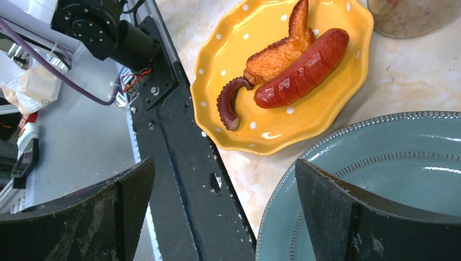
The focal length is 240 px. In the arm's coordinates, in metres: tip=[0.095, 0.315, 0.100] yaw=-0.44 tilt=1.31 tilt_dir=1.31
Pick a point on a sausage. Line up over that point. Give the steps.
Sausage: pixel (303, 76)
Spot straight below the gripper: (279, 184)
Offset right in the image: about 0.043 m
Offset up in the image: about 0.081 m
Image right, in the arm's axes = (cos(yaw), sin(yaw)) = (cos(-0.44), sin(-0.44)) = (0.905, -0.426)
Image up, in the arm's axes = (-sin(yaw), cos(yaw)) = (0.426, 0.905)
Move = offset right * image right + offset up * image up = 0.043 * (0.905, -0.426) + 0.081 * (0.426, 0.905) = (0.073, 0.055) m
Goal = tip + move = (0.095, 0.315) + (0.073, 0.055) = (0.168, 0.370) m
Length of the move = sqrt(0.073^2 + 0.055^2) = 0.091 m
Lined up before the move (within 0.02 m)? 0.091 >= 0.02, so no
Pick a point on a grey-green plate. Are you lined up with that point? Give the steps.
Grey-green plate: pixel (392, 154)
Spot straight below the gripper: (279, 184)
Offset right in the image: about 0.091 m
Offset up in the image: about 0.010 m
Image right, in the arm's axes = (cos(yaw), sin(yaw)) = (cos(-0.44), sin(-0.44)) = (0.905, -0.426)
Image up, in the arm's axes = (-sin(yaw), cos(yaw)) = (0.426, 0.905)
Move = offset right * image right + offset up * image up = 0.091 * (0.905, -0.426) + 0.010 * (0.426, 0.905) = (0.087, -0.030) m
Goal = tip + move = (0.095, 0.315) + (0.087, -0.030) = (0.182, 0.285) m
Length of the move = sqrt(0.087^2 + (-0.030)^2) = 0.092 m
Lined up (within 0.02 m)? 0.092 >= 0.02, so no
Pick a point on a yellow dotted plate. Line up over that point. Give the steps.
Yellow dotted plate: pixel (253, 25)
Spot straight below the gripper: (279, 184)
Offset right in the image: about -0.011 m
Offset up in the image: about 0.186 m
Image right, in the arm's axes = (cos(yaw), sin(yaw)) = (cos(-0.44), sin(-0.44)) = (0.905, -0.426)
Image up, in the arm's axes = (-sin(yaw), cos(yaw)) = (0.426, 0.905)
Move = offset right * image right + offset up * image up = -0.011 * (0.905, -0.426) + 0.186 * (0.426, 0.905) = (0.069, 0.173) m
Goal = tip + move = (0.095, 0.315) + (0.069, 0.173) = (0.164, 0.488) m
Length of the move = sqrt(0.069^2 + 0.173^2) = 0.186 m
Lined up before the move (within 0.02 m)? 0.186 >= 0.02, so no
